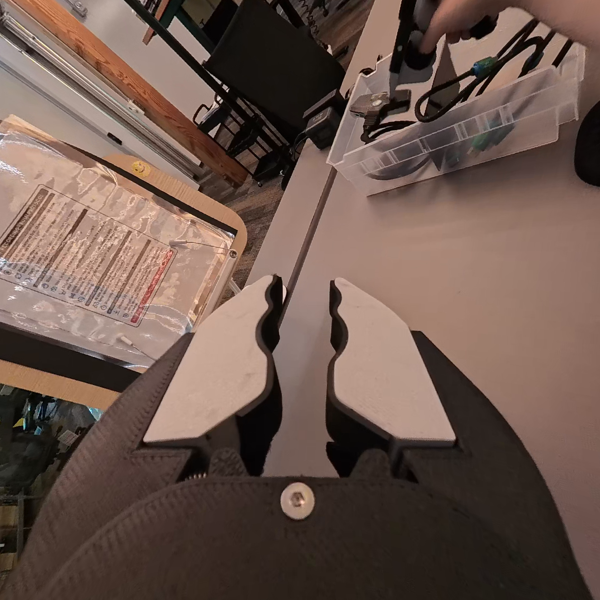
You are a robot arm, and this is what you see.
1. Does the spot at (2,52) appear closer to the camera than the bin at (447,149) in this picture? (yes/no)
No.
